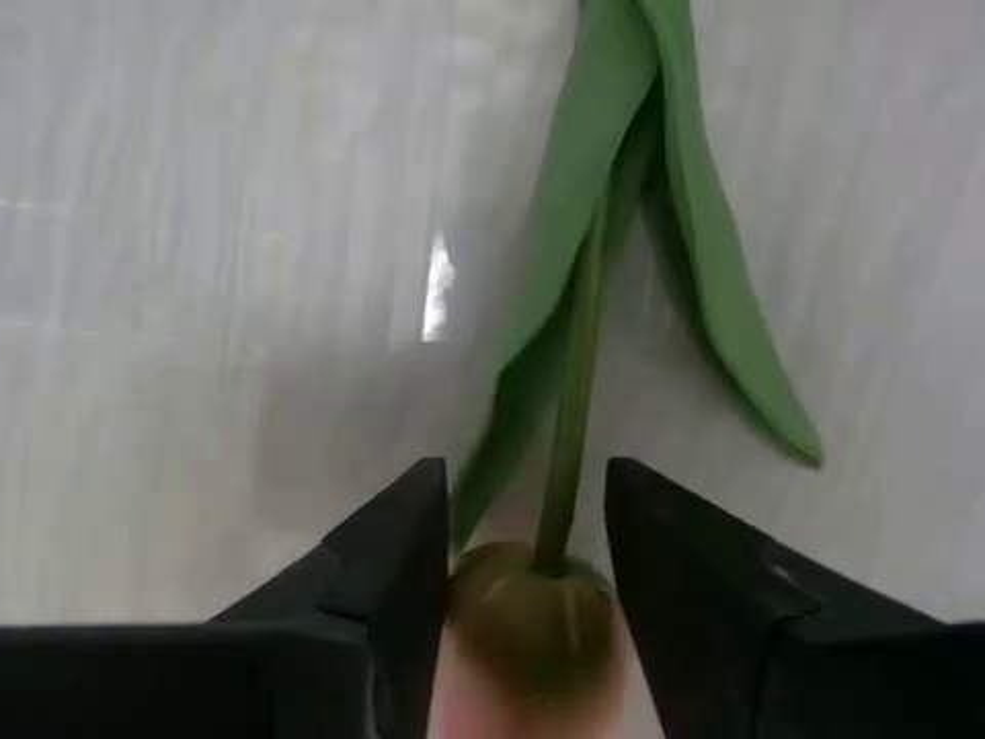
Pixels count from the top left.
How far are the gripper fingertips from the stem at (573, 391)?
Around 0.019 m.
